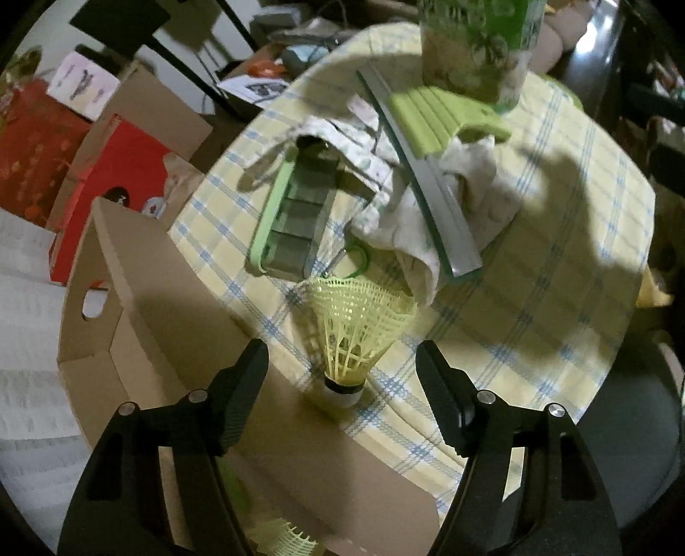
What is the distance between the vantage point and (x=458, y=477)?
5.23 inches

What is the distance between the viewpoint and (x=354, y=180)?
0.19m

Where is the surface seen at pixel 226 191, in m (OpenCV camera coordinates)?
(-0.107, -0.078, 0.220)

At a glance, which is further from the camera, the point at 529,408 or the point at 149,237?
the point at 149,237

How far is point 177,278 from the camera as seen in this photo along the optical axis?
17.7 centimetres

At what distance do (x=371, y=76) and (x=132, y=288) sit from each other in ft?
0.84

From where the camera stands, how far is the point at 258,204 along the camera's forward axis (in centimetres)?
20.8

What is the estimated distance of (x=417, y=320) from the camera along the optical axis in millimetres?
163

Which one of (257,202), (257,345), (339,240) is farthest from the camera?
(257,202)

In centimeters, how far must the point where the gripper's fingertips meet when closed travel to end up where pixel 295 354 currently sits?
6.3

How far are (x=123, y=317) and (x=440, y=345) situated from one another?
0.34 m

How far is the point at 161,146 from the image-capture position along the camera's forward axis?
34.7 cm

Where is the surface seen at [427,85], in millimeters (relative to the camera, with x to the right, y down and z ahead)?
(79, -173, 184)

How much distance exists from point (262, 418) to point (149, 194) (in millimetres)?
474

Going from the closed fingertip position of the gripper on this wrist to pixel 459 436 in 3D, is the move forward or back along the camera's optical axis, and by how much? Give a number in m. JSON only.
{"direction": "back", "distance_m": 0.073}

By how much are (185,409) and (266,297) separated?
0.13m

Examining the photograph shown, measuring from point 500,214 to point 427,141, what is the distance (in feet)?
0.23

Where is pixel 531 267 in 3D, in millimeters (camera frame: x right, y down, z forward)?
(131, -5, 147)

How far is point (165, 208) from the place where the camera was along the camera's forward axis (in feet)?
1.41

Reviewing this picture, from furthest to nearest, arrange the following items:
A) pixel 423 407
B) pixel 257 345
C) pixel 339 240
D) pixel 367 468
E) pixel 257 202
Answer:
pixel 257 202
pixel 339 240
pixel 423 407
pixel 367 468
pixel 257 345

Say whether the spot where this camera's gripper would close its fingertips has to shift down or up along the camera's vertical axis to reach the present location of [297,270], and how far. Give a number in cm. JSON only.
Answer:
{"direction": "up", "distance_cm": 3.8}

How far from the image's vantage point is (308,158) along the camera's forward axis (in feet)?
0.58

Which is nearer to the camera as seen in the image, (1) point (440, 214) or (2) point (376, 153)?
(1) point (440, 214)

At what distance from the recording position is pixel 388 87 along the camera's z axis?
18.0cm

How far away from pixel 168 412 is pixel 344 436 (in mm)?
123

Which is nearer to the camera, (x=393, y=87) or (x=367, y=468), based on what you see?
(x=367, y=468)

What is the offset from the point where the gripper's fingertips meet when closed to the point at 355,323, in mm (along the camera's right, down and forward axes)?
(8, -9, 11)
